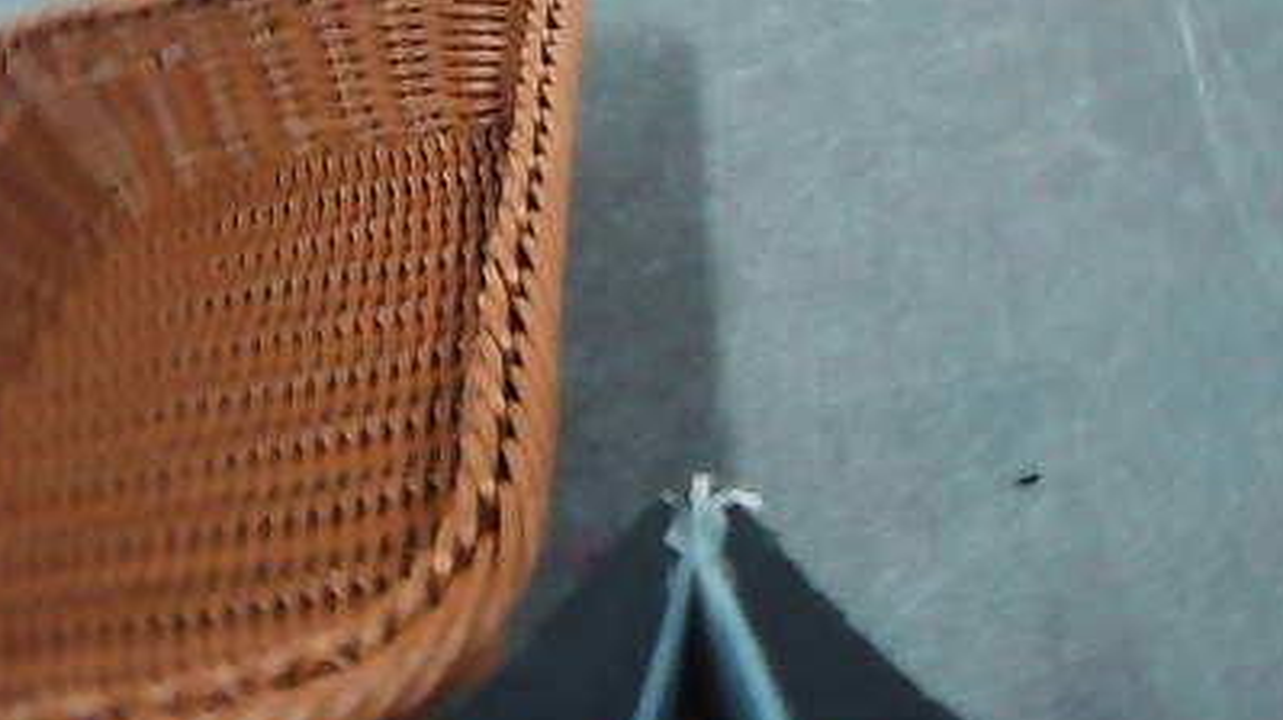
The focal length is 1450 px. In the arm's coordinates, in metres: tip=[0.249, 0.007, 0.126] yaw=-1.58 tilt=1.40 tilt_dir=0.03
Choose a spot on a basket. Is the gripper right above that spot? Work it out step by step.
Basket: pixel (117, 454)
Where the gripper would land: below the picture
Error right in the picture ≈ -0.170 m
Error up in the picture ≈ 0.174 m
Picture right, in the arm's axes = (cos(yaw), sin(yaw)) = (cos(-1.58), sin(-1.58)) = (-0.009, -1.000)
Picture up, in the arm's axes = (-sin(yaw), cos(yaw)) = (1.000, -0.009)
Move = error right * picture right + error up * picture up = -0.170 * (-0.009, -1.000) + 0.174 * (1.000, -0.009) = (0.176, 0.168) m
Target = tip + move = (0.249, 0.007) + (0.176, 0.168) = (0.425, 0.175) m
Length of the move = sqrt(0.176^2 + 0.168^2) = 0.243 m
Lined up (within 0.02 m)? 0.243 >= 0.02, so no
